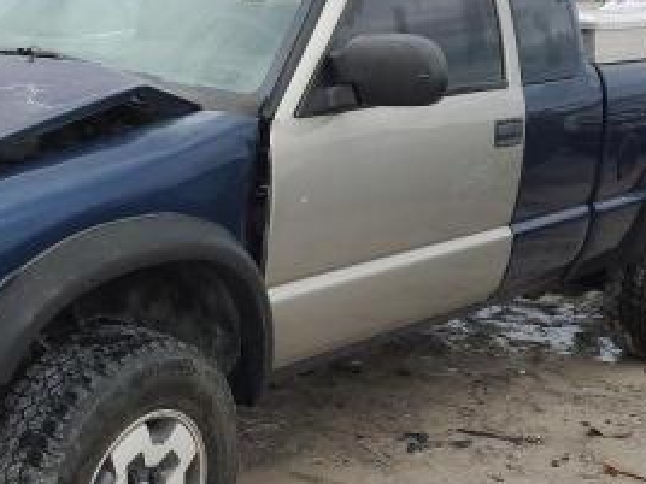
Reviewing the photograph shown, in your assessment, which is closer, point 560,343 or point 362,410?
point 362,410

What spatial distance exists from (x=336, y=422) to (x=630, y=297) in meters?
1.53

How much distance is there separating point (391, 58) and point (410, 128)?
494mm

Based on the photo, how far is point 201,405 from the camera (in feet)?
10.3

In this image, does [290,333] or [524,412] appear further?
[524,412]

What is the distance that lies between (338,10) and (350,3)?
3.1 inches

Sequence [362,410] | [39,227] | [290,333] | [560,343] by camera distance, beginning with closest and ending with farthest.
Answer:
[39,227], [290,333], [362,410], [560,343]

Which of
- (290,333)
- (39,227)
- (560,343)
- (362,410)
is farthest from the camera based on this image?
(560,343)

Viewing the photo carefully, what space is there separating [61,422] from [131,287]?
562 millimetres

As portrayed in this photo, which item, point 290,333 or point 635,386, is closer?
point 290,333

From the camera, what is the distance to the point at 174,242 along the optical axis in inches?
120

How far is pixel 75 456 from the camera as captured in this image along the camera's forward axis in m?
2.80

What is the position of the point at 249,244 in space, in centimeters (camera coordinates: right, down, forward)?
(-21, 1, 348)

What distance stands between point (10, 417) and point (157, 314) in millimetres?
676

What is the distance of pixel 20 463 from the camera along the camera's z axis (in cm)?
277

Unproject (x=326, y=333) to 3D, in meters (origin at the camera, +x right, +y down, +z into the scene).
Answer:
(0.01, 0.28, 3.85)

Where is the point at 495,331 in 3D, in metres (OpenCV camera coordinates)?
(0.84, 0.44, 6.21)

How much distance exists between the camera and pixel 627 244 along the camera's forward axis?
17.5ft

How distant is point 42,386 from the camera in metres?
2.84

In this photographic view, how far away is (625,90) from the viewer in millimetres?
5043

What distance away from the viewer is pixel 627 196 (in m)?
5.20

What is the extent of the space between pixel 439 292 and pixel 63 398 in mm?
1768

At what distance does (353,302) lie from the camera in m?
3.88
